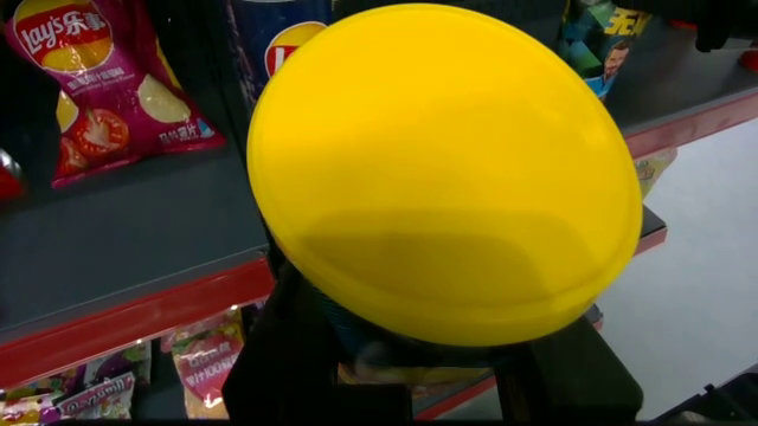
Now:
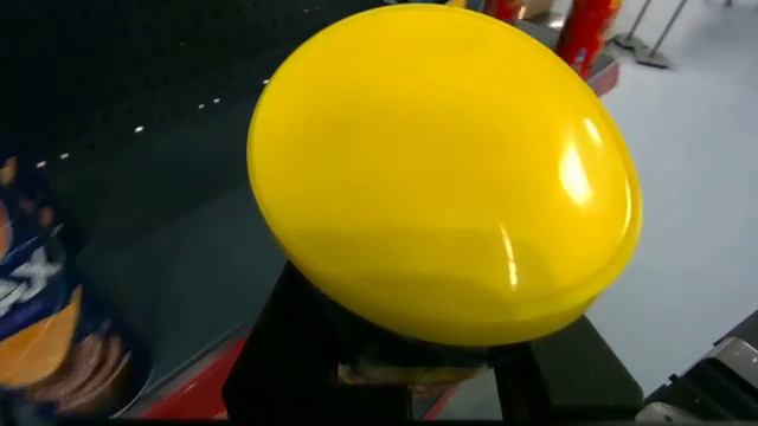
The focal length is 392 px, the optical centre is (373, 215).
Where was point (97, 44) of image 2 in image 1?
out of view
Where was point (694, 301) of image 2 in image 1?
out of view
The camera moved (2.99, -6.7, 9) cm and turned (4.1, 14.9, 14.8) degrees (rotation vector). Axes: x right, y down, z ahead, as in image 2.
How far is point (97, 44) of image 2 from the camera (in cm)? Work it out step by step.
In image 1: out of view, so can't triangulate
Estimated depth ~ 38.1 cm
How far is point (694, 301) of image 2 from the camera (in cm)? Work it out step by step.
In image 1: out of view, so can't triangulate
Estimated depth ~ 148.4 cm
